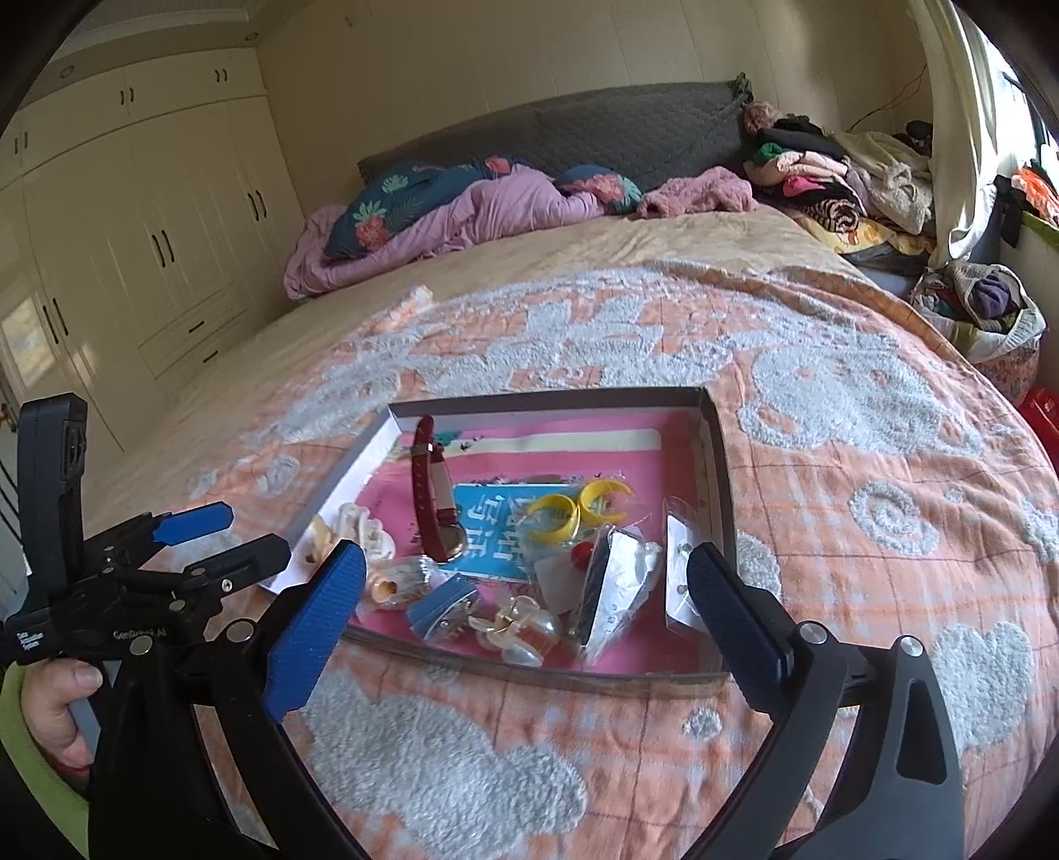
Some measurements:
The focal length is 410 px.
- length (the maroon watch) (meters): 0.092
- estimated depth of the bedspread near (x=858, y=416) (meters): 0.274
